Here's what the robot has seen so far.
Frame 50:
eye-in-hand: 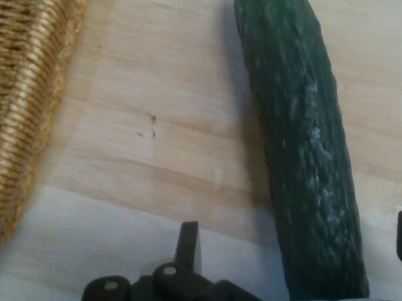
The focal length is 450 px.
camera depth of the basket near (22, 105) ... 170 millimeters
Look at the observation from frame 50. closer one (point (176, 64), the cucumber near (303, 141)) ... the cucumber near (303, 141)
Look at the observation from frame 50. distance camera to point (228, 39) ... 240 millimeters
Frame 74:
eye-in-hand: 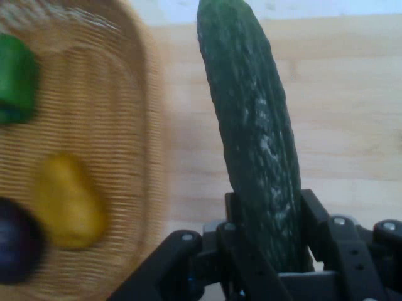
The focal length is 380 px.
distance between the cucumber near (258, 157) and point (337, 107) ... 235 millimeters
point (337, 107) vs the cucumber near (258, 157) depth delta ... 205 millimeters
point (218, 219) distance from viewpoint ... 363 millimeters
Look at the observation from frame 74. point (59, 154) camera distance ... 374 millimeters
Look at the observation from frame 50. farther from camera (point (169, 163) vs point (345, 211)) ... point (169, 163)
